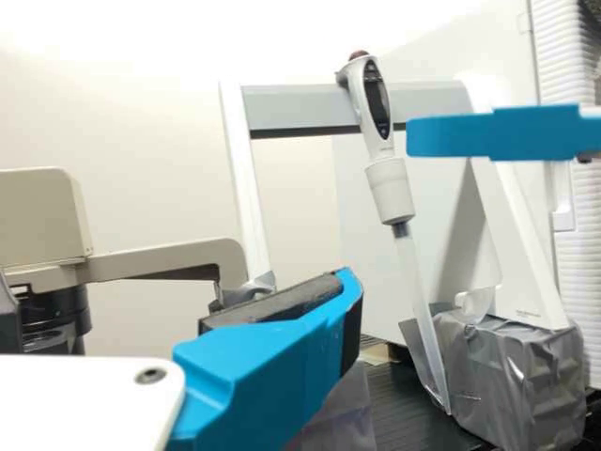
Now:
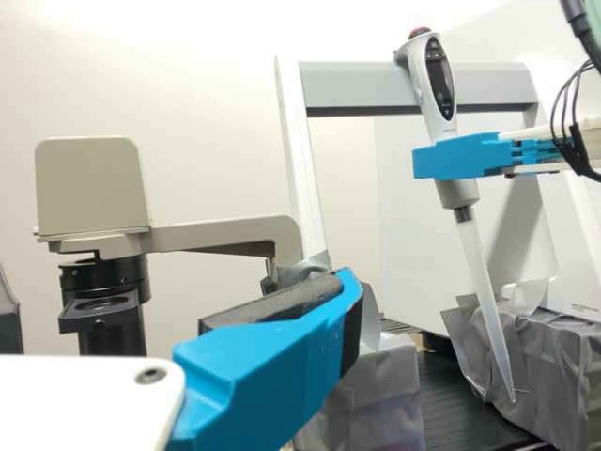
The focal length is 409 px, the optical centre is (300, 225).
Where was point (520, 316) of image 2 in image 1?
[468, 324]
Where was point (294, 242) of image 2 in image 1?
[239, 265]
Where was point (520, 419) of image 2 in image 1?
[474, 427]
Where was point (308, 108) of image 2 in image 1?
[251, 131]
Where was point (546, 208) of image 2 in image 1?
[487, 218]
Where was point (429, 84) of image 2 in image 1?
[367, 104]
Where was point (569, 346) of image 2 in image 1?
[513, 352]
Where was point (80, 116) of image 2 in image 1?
[37, 140]
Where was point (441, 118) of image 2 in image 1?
[379, 137]
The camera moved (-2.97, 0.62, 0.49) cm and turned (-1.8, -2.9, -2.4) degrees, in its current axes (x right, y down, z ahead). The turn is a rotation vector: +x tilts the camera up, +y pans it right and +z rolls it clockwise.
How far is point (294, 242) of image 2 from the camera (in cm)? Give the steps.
In image 1: (239, 265)
Lens distortion: small
With the camera's turn undone = (239, 265) rotated by (1.8, 2.9, 2.4) degrees = (259, 250)
Disparity in x = 259 - 294 = -35 px
Pixels from centre = 259 - 300 = -41 px
Depth = (focal length × move right - pixels from centre × move ahead) / disparity = (409 × (-2.97) - (-41) × 0.49) / (-35) = (-1214.73 - (-20.09)) / (-35) = -1194.64 / (-35) = 34.1 cm
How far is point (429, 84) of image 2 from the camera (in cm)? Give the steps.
In image 1: (367, 104)
Lens distortion: small
With the camera's turn undone = (367, 104) rotated by (1.8, 2.9, 2.4) degrees = (395, 92)
Disparity in x = 395 - 429 = -34 px
Pixels from centre = 395 - 300 = 95 px
Depth = (focal length × move right - pixels from centre × move ahead) / disparity = (409 × (-2.97) - 95 × 0.49) / (-34) = (-1214.73 - 46.55) / (-34) = -1261.28 / (-34) = 37.1 cm
